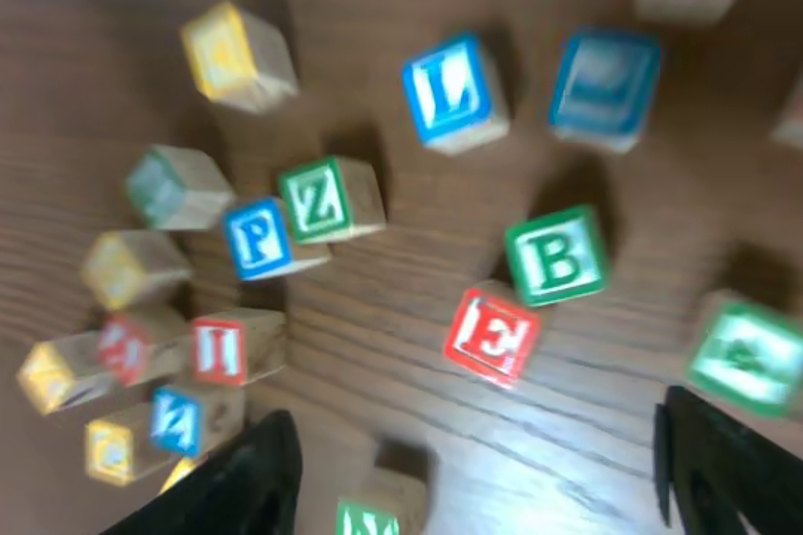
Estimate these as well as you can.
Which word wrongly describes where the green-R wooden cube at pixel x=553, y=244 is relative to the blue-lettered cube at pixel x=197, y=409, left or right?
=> left
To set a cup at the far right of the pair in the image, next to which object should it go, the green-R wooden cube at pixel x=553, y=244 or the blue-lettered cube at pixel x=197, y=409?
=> the green-R wooden cube
